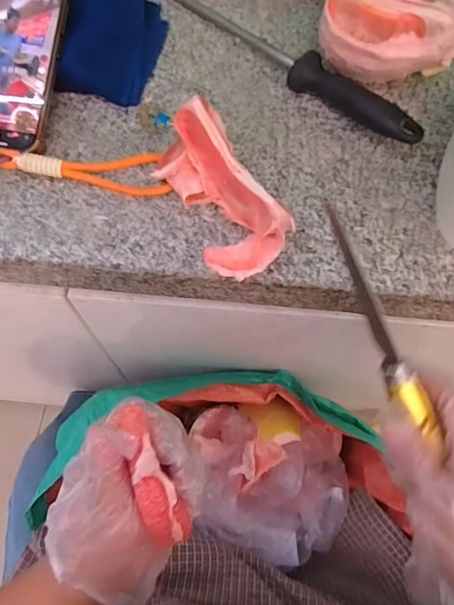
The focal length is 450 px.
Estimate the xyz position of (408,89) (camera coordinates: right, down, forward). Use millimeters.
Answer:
(164, -194, 405)

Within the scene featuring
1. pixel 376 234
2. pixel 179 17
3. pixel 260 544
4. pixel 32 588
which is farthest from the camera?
pixel 260 544

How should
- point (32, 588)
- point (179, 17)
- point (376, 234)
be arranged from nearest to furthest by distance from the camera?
point (32, 588) < point (376, 234) < point (179, 17)

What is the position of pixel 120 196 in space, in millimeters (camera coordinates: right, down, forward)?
(-85, -84, 352)

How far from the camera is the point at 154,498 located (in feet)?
0.84

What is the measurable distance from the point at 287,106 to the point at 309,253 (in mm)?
147

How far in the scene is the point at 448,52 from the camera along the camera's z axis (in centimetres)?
36.8

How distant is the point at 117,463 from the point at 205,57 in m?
0.36

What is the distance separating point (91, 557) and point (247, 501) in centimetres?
38.1

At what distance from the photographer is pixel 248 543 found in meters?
0.53

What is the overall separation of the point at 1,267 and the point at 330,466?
457 millimetres

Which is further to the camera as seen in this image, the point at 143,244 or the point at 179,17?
the point at 179,17

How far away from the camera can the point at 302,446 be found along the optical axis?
605 millimetres

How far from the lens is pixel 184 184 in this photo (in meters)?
0.34

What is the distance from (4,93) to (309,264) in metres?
0.28

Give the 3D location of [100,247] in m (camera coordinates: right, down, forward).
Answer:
(-0.096, -0.042, 0.335)

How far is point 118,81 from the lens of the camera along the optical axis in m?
0.37

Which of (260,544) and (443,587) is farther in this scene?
(260,544)

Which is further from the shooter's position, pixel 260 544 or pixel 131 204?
pixel 260 544

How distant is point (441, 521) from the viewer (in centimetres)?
25.5

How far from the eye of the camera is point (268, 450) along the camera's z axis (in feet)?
1.88

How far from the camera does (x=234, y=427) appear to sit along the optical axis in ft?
2.00

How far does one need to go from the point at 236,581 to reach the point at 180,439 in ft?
0.95
